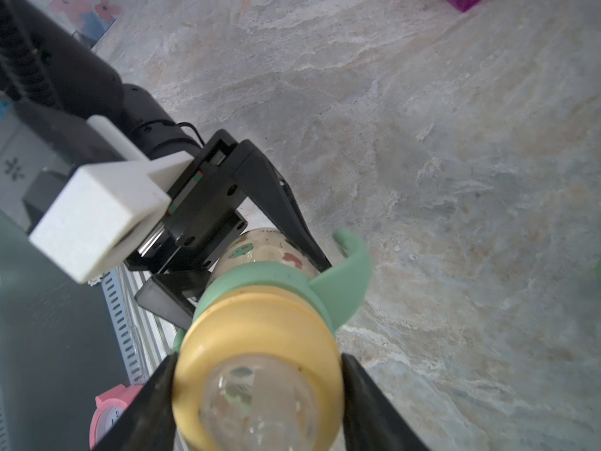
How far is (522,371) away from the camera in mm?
262

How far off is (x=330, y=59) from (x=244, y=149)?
262mm

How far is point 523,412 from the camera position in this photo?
25.9cm

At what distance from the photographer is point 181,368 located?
0.230 ft

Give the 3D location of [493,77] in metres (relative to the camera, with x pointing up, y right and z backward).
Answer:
(0.142, 0.196, -0.290)

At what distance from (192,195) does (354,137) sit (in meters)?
0.234

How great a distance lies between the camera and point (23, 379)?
409 mm

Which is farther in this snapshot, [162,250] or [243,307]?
[162,250]

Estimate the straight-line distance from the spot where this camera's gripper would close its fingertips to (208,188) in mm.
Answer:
91

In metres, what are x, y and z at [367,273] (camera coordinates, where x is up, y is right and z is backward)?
(-0.020, 0.028, -0.115)

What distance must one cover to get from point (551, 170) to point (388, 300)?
188 millimetres

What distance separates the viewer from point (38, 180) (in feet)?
0.202

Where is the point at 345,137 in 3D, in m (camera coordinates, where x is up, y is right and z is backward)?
(0.100, 0.052, -0.319)

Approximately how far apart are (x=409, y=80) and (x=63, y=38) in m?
0.318

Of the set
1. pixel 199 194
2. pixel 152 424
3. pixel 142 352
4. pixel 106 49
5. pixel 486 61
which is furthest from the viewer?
pixel 106 49

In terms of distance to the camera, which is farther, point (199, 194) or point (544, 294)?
point (544, 294)

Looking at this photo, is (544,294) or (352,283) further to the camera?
(544,294)

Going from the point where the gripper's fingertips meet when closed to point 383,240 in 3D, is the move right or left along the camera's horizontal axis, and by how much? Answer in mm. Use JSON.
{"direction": "right", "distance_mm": 102}

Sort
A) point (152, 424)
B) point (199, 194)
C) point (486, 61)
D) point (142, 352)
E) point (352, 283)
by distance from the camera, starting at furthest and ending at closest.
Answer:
point (142, 352), point (486, 61), point (199, 194), point (352, 283), point (152, 424)

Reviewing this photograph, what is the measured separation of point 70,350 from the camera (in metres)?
0.387

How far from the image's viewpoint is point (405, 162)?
0.301 meters

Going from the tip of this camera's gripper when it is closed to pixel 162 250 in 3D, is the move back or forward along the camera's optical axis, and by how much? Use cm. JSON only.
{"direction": "forward", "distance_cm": 5.6}

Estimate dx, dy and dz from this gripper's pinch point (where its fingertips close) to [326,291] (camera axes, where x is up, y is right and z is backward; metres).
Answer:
(0.025, 0.022, -0.013)

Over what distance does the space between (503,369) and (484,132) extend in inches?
8.49

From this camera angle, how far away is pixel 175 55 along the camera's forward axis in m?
0.398

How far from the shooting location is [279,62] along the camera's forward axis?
350 mm

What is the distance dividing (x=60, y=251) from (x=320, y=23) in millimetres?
389
